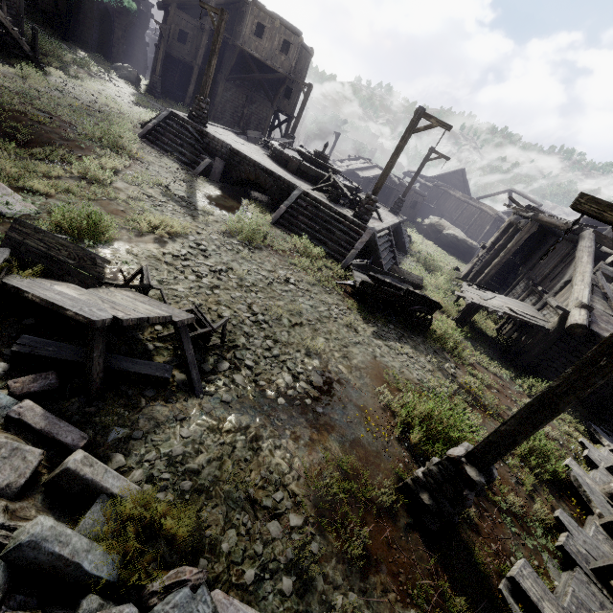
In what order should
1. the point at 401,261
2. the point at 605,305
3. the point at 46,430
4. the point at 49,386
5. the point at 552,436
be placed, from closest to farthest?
the point at 46,430, the point at 49,386, the point at 552,436, the point at 605,305, the point at 401,261

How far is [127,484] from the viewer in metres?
3.29

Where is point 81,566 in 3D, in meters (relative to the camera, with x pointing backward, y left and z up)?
(-2.54, 1.86, -2.15)

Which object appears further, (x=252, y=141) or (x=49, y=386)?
(x=252, y=141)

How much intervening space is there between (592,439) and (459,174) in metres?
46.1

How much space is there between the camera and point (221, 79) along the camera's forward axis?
88.8 ft

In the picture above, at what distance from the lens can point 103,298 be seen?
15.0ft

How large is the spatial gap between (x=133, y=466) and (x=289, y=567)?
2114 mm

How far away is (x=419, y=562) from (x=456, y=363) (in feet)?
22.5

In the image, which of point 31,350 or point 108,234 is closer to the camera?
point 31,350

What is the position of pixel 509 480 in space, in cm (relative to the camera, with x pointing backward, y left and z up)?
(-637, -421, -361)

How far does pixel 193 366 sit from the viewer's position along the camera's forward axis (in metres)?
4.73

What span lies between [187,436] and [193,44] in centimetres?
3475

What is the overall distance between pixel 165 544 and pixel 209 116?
112 ft

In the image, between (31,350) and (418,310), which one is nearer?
(31,350)

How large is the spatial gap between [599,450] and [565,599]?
678 centimetres

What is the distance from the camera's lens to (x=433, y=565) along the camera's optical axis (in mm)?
4199

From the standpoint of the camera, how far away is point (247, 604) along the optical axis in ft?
9.99

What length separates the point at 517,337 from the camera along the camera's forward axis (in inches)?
532

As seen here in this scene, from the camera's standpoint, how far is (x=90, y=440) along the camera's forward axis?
11.8 ft

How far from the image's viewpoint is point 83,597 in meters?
2.51

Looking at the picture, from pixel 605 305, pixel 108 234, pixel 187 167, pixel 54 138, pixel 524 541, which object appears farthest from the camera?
pixel 187 167

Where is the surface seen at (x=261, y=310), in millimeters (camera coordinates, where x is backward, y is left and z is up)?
(-7359, 1092, -103)
